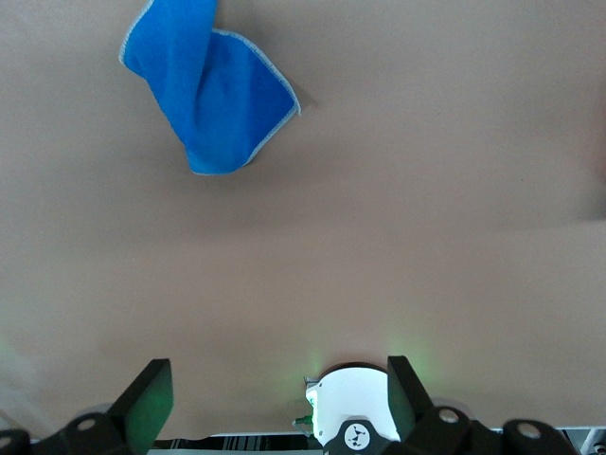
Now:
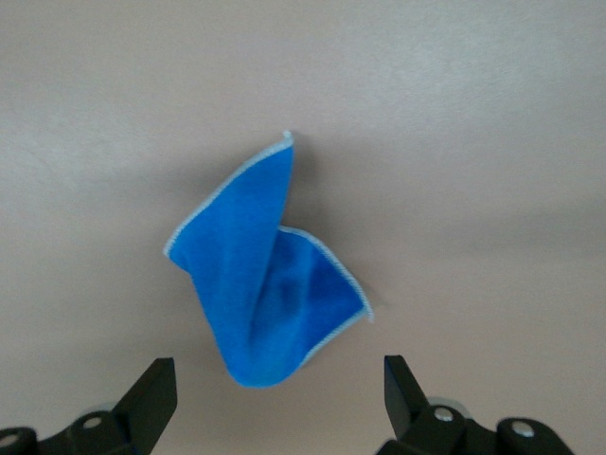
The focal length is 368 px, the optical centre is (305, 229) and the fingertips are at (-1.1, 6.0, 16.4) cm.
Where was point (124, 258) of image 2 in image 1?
[86, 69]
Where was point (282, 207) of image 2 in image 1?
[213, 4]
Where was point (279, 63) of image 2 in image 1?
out of view
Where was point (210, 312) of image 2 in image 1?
[163, 103]
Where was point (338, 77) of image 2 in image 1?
out of view
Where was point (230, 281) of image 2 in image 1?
[174, 70]
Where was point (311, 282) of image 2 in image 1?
[250, 85]
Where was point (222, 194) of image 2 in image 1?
out of view
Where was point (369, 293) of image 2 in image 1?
[299, 92]
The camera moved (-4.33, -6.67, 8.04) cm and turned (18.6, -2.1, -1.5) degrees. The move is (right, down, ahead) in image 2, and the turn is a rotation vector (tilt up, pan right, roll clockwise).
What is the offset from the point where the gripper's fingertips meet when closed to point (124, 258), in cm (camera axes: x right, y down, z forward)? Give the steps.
Same point in image 1: (86, 69)
Lens distortion: small
Without the rotation = (86, 69) rotated by (-18.6, 2.1, 1.5) degrees = (123, 194)
Shift in y = 194 - 258 = -64 px
Pixels from centre = 194 - 229 = -35 px
Depth = (focal length · move down - pixels from centre · move ahead) / shift = (368 · (-6.67) - (-35) · 8.04) / (-64) = (-2454.56 - (-281.4)) / (-64) = -2173.16 / (-64) = 34.0 cm
Right of the camera = (x - centre x) · depth / focal length = (124 - 305) · 34.0 / 368 = -16.7 cm
Down from the camera = (y - centre y) · depth / focal length = (258 - 229) · 34.0 / 368 = 2.7 cm
Offset = (right, down, depth) - fingertips = (-16.7, 2.7, 34.0) - (-1.1, 6.0, 16.4) = (-15.6, -3.3, 17.6) cm
Would the fingertips close on that exact spot? no
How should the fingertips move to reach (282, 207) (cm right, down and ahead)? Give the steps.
Same point in image 1: (213, 4)
Lens distortion: small
Without the rotation = (213, 4) rotated by (-18.6, 2.1, 1.5) degrees = (242, 144)
Shift in y = 144 - 207 = -63 px
Pixels from centre = 144 - 229 = -85 px
Depth = (focal length · move down - pixels from centre · move ahead) / shift = (368 · (-6.67) - (-85) · 8.04) / (-63) = (-2454.56 - (-683.4)) / (-63) = -1771.16 / (-63) = 28.1 cm
Right of the camera = (x - centre x) · depth / focal length = (282 - 305) · 28.1 / 368 = -1.8 cm
Down from the camera = (y - centre y) · depth / focal length = (207 - 229) · 28.1 / 368 = -1.7 cm
Offset = (right, down, depth) - fingertips = (-1.8, -1.7, 28.1) - (-1.1, 6.0, 16.4) = (-0.7, -7.7, 11.7) cm
Would the fingertips close on that exact spot? no
